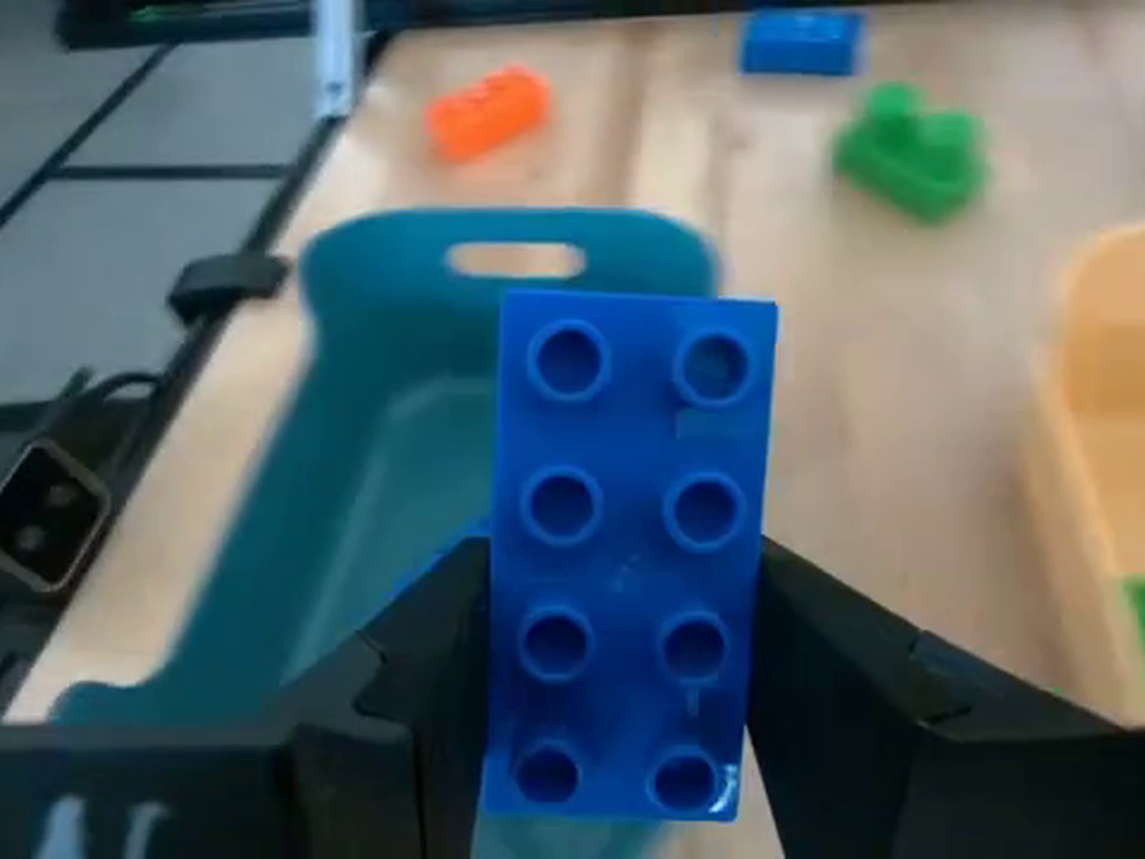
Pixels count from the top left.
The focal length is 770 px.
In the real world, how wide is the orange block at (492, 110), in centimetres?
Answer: I'd put it at 3.7 cm.
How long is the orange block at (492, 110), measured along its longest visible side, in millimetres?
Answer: It's about 68 mm long.
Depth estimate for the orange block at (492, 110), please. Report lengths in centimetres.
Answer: The orange block at (492, 110) sits about 41.7 cm away.
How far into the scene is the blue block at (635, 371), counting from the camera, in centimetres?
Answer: About 8.6 cm from the camera.
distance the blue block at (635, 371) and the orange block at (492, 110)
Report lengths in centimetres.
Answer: approx 37.2 cm
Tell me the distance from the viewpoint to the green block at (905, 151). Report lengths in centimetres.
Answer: Its depth is about 33.9 cm.
